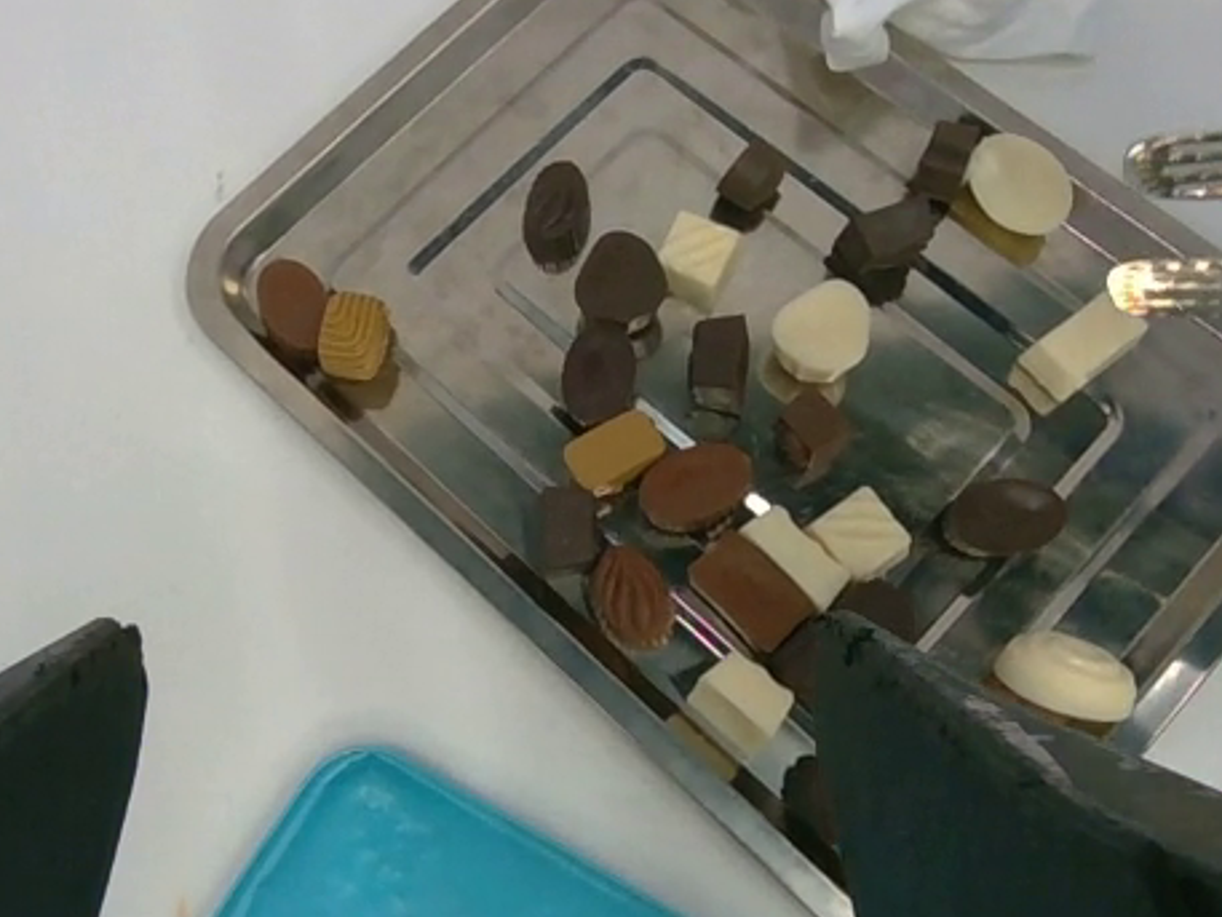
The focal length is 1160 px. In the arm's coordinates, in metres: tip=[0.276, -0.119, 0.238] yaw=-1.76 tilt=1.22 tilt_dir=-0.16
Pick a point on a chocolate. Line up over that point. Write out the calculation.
Chocolate: pixel (560, 188)
Going straight down, the gripper lands at: (548, 790)
Gap right in the image ≈ 0.010 m
Gap up in the image ≈ 0.204 m
Image right, in the arm's axes = (cos(yaw), sin(yaw)) = (cos(-1.76), sin(-1.76)) = (-0.188, -0.982)
Image up, in the arm's axes = (-sin(yaw), cos(yaw)) = (0.982, -0.188)
Move = gap right × image right + gap up × image up = 0.010 × (-0.188, -0.982) + 0.204 × (0.982, -0.188) = (0.198, -0.048) m
Goal = tip + move = (0.276, -0.119) + (0.198, -0.048) = (0.474, -0.167) m
Length of the move = √(0.198² + (-0.048)²) = 0.204 m
Already lined up (within 0.02 m)? 0.204 ≥ 0.02, so no
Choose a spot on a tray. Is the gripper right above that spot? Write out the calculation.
Tray: pixel (624, 54)
Going straight down, the gripper lands at: (548, 790)
Gap right in the image ≈ 0.036 m
Gap up in the image ≈ 0.272 m
Image right, in the arm's axes = (cos(yaw), sin(yaw)) = (cos(-1.76), sin(-1.76)) = (-0.188, -0.982)
Image up, in the arm's axes = (-sin(yaw), cos(yaw)) = (0.982, -0.188)
Move = gap right × image right + gap up × image up = 0.036 × (-0.188, -0.982) + 0.272 × (0.982, -0.188) = (0.260, -0.086) m
Goal = tip + move = (0.276, -0.119) + (0.260, -0.086) = (0.536, -0.205) m
Length of the move = √(0.260² + (-0.086)²) = 0.274 m
Lined up (within 0.02 m)? 0.274 ≥ 0.02, so no
